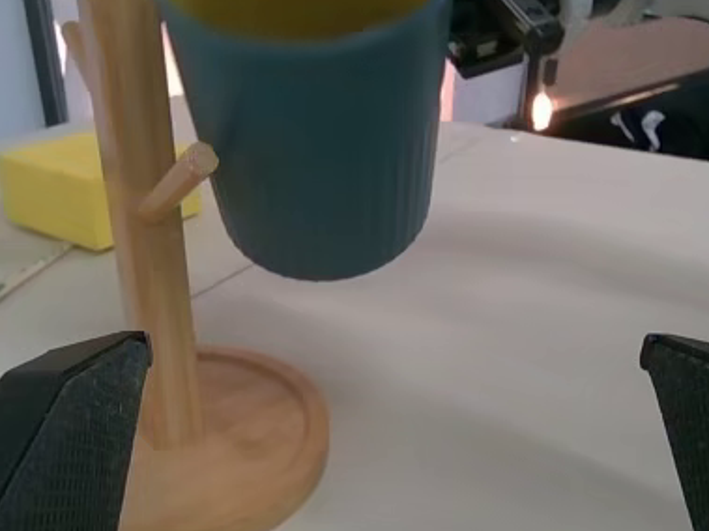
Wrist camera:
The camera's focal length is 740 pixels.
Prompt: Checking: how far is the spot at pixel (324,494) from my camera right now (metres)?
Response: Roughly 0.285 metres.

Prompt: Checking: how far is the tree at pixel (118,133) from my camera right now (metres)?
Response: Roughly 0.238 metres.

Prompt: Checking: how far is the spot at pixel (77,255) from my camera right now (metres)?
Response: Roughly 0.489 metres.

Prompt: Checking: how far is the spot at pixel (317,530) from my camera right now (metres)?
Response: Roughly 0.269 metres.

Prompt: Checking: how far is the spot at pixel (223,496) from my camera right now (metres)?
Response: Roughly 0.271 metres.

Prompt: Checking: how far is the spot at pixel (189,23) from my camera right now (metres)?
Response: Roughly 0.190 metres.

